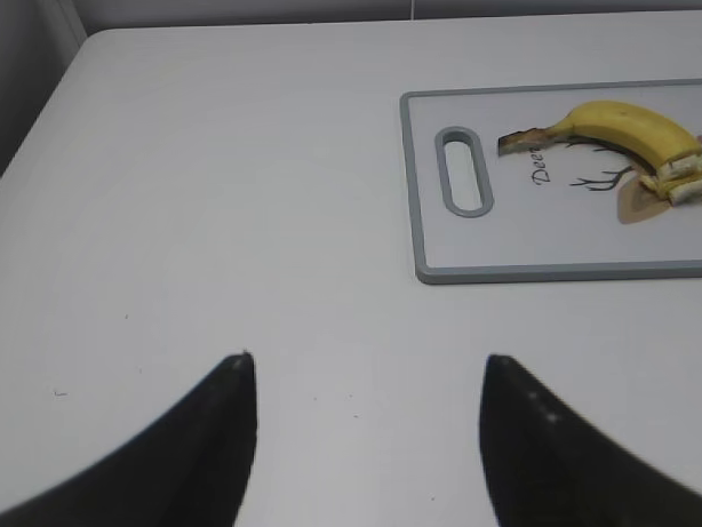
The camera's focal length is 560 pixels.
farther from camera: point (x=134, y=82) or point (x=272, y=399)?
point (x=134, y=82)
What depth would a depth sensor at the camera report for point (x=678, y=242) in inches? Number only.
16
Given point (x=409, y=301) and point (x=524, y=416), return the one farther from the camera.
point (x=409, y=301)
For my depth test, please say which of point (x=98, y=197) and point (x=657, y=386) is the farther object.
point (x=98, y=197)
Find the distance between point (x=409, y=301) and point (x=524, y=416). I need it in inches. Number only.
12
